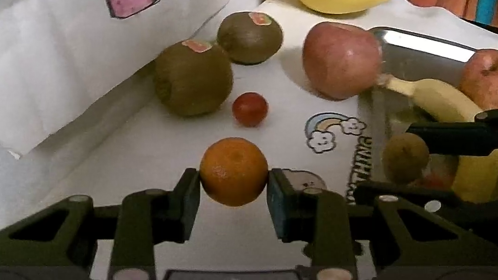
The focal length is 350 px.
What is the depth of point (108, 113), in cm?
22.6
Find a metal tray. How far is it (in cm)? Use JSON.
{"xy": [412, 56], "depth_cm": 36.5}
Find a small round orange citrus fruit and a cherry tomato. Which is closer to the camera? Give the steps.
Small round orange citrus fruit: at (233, 170), depth ≈ 15.0 cm
Cherry tomato: at (249, 107), depth ≈ 24.5 cm
Depths: 15.0 < 24.5
Closer to the camera: small round orange citrus fruit
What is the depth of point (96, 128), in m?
0.217
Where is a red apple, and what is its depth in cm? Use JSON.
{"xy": [493, 73], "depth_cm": 22.5}
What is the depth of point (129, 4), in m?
0.216
